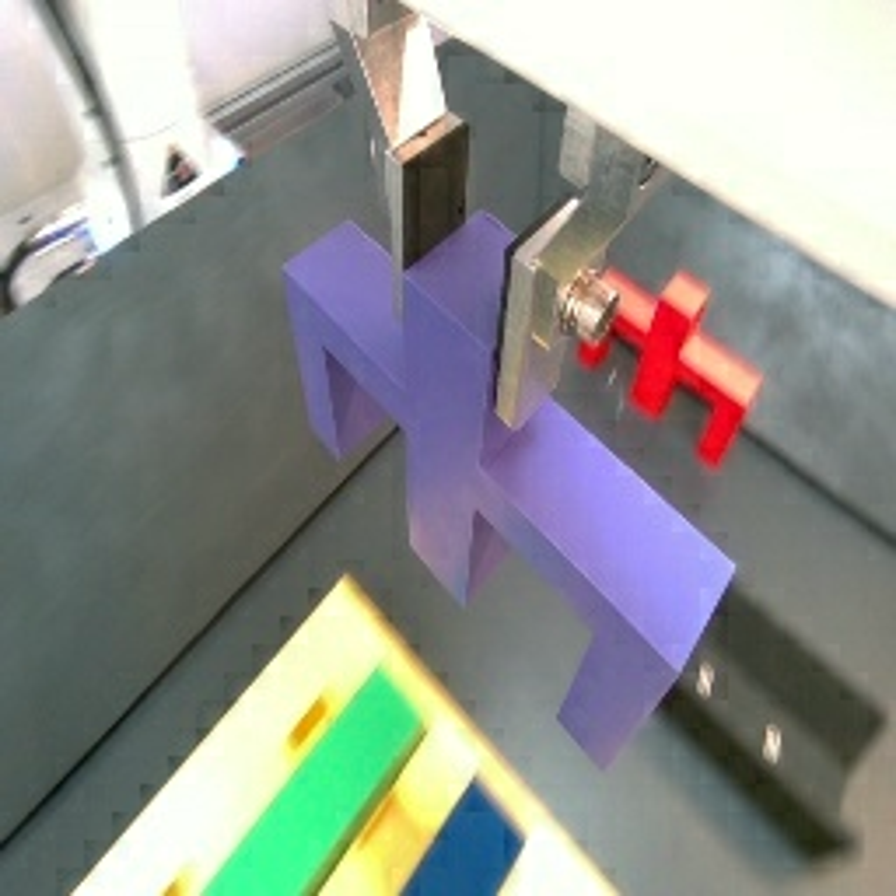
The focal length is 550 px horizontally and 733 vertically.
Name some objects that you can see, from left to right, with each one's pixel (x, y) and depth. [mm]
- yellow board: [183, 838], 305 mm
- green block: [292, 848], 280 mm
- blue block: [474, 852], 280 mm
- red plastic block: [670, 341], 472 mm
- black metal bracket: [757, 701], 393 mm

